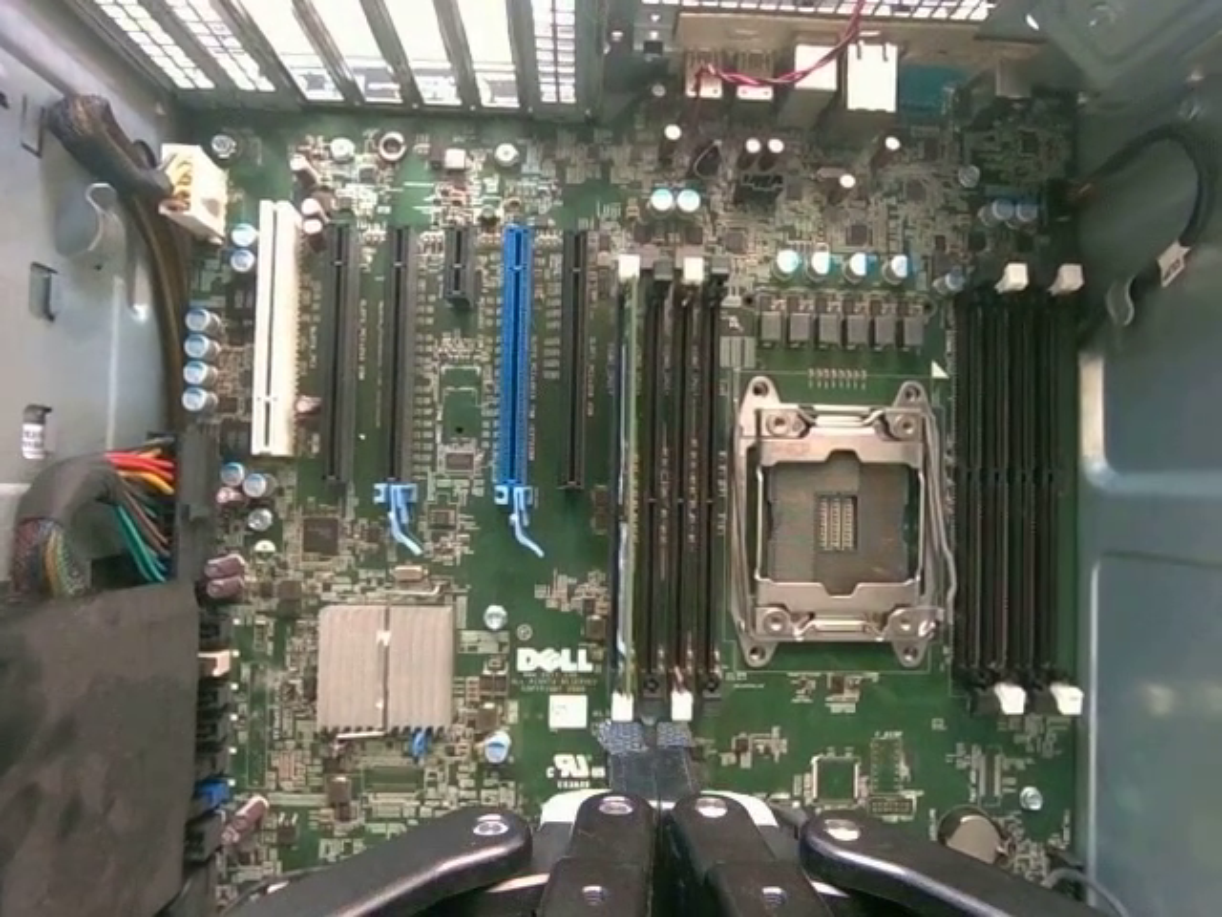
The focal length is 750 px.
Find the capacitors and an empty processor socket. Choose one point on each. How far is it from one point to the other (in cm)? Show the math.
Capacitors: at (684, 199), depth ≈ 26.6 cm
Empty processor socket: at (835, 512), depth ≈ 27.1 cm
Offset across the image ≈ 12.4 cm
Depth offset = 27.1 - 26.6 = 0.5 cm
Total distance = √(offset across the image² + depth offset²) = √(12.4² + 0.5²) = 12.4 cm
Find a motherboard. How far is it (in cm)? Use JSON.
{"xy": [461, 409], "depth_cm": 26.8}
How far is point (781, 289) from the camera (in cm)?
27.4
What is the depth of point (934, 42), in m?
0.25
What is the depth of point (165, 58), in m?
0.24
